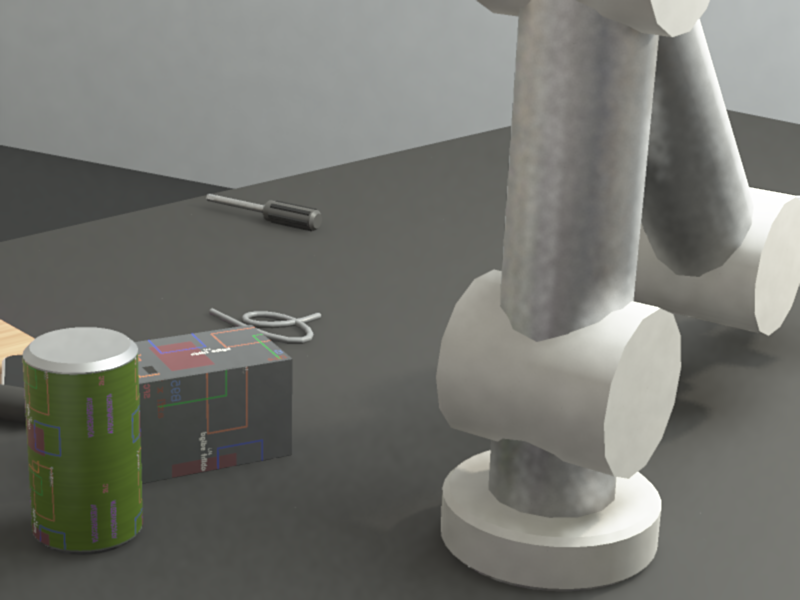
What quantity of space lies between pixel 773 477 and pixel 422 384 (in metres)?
0.276

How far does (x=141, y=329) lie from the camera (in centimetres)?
126.3

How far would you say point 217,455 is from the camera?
3.340 feet

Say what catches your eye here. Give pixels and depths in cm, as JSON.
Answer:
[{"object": "box", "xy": [212, 402], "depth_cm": 100.4}]

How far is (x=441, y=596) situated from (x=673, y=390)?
0.185 meters

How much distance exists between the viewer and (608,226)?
0.842m

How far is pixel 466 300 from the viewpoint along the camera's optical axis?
89.8 centimetres

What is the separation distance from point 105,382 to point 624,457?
0.298 meters

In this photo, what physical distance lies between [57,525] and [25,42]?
136.21 inches

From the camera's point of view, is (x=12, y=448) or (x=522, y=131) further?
(x=12, y=448)

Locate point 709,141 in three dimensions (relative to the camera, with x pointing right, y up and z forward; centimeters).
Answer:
(19.2, 9.8, 95.4)

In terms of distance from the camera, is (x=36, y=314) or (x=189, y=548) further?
(x=36, y=314)

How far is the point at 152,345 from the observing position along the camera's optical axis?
1035mm

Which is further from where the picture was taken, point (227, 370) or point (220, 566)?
point (227, 370)

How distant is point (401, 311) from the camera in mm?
1323

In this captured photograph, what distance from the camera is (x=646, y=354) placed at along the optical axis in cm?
87.0

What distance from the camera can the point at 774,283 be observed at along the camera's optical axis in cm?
109.0

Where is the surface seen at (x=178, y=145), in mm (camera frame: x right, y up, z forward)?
(-577, 402, 4005)
